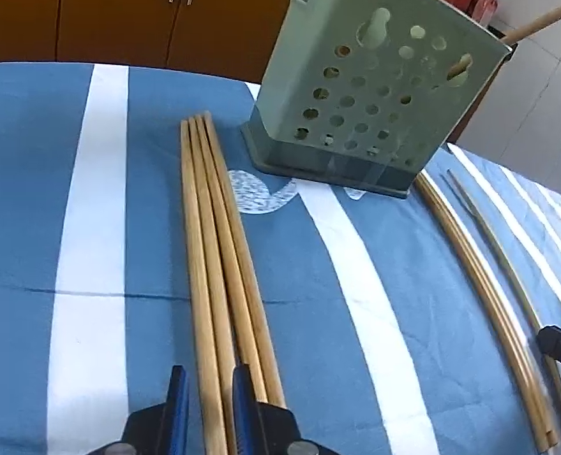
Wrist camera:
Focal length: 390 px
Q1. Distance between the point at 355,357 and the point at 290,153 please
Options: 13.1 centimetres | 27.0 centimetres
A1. 13.1 centimetres

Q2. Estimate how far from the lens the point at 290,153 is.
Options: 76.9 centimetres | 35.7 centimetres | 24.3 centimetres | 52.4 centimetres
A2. 24.3 centimetres

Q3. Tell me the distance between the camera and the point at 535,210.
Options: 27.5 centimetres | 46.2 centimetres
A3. 46.2 centimetres

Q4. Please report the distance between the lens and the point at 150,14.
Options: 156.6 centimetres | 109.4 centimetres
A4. 109.4 centimetres

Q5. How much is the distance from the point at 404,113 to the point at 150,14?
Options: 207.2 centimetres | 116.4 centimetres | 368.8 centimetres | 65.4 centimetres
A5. 116.4 centimetres

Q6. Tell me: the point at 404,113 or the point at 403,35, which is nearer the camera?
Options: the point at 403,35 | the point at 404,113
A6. the point at 403,35

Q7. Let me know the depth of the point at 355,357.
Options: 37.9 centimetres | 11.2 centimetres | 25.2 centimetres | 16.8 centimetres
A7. 16.8 centimetres

